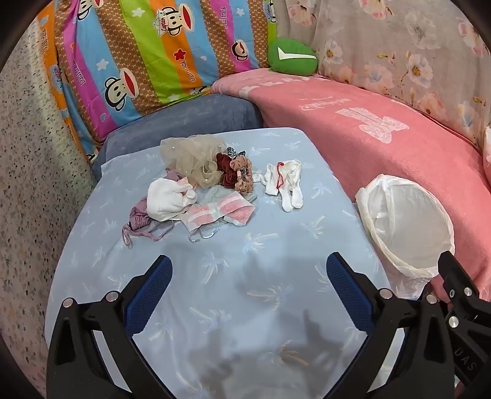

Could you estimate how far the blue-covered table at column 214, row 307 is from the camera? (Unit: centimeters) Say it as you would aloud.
Twenty-two centimetres.
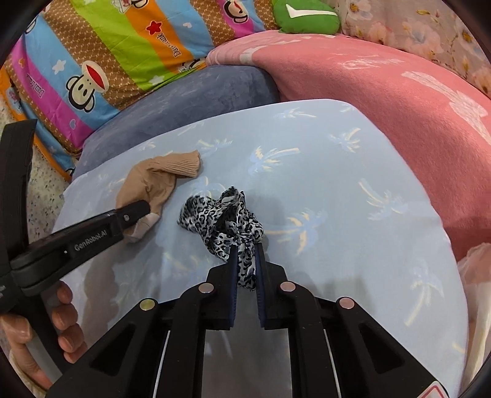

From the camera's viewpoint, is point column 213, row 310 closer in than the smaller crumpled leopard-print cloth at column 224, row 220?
Yes.
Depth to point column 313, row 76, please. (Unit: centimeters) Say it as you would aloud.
Thirty-two centimetres.
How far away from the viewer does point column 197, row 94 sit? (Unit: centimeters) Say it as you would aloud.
Forty-six centimetres.
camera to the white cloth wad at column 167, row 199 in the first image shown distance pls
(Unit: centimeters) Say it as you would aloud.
Thirty centimetres.
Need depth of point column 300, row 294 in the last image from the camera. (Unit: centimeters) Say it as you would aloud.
Seven centimetres.
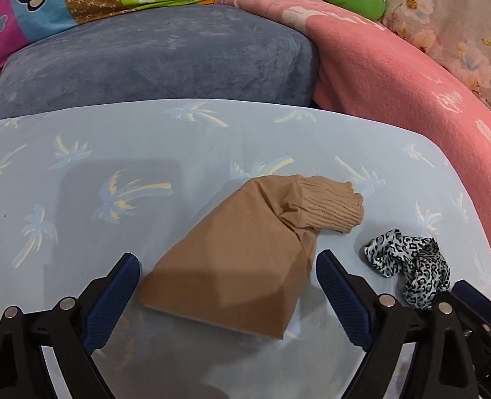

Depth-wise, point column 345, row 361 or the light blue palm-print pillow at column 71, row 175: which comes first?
Point column 345, row 361.
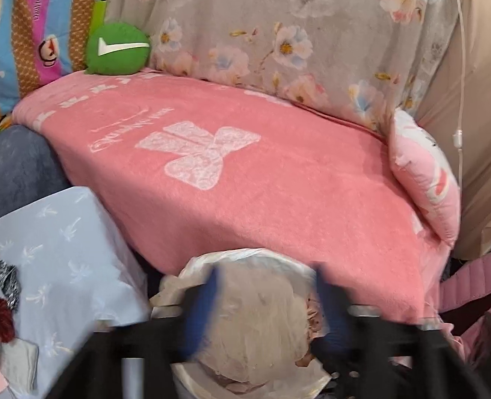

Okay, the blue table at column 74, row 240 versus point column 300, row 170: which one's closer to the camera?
The blue table at column 74, row 240.
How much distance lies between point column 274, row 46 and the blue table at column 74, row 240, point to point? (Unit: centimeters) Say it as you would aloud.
Eighty-six centimetres.
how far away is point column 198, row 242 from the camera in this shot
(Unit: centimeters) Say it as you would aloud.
Forty centimetres.
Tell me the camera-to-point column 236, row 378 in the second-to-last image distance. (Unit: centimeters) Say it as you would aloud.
Nine centimetres.
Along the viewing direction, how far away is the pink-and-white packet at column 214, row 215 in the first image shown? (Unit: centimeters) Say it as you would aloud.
Thirty centimetres.
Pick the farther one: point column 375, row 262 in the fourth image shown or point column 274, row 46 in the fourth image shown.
Point column 274, row 46 in the fourth image shown.
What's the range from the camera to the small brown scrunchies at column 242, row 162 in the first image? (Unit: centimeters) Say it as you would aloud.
Thirty-five centimetres.
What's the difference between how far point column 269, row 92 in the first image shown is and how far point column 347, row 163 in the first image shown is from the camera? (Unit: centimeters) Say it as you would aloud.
Twenty-two centimetres.
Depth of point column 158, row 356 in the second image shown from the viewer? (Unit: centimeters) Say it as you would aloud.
Five centimetres.
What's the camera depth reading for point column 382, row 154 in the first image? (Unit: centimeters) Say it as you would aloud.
Thirty-eight centimetres.
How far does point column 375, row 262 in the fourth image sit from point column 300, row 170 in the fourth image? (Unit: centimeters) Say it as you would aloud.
Twenty-six centimetres.
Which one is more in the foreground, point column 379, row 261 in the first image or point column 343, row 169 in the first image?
Point column 379, row 261 in the first image.
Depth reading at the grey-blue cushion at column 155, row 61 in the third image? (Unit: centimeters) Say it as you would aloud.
Twenty-nine centimetres.
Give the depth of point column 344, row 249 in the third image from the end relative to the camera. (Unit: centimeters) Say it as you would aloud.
Twelve centimetres.
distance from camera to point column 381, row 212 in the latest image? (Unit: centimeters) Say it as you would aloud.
Forty-five centimetres.
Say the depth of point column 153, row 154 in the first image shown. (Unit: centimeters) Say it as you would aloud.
Fifty-two centimetres.
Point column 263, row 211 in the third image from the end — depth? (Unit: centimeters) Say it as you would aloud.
Sixteen centimetres.
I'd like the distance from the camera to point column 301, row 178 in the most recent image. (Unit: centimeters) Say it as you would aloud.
Forty-eight centimetres.
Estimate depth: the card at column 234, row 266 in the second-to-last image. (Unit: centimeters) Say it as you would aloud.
Eleven centimetres.
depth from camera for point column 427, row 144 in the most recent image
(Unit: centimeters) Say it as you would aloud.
Fifty centimetres.
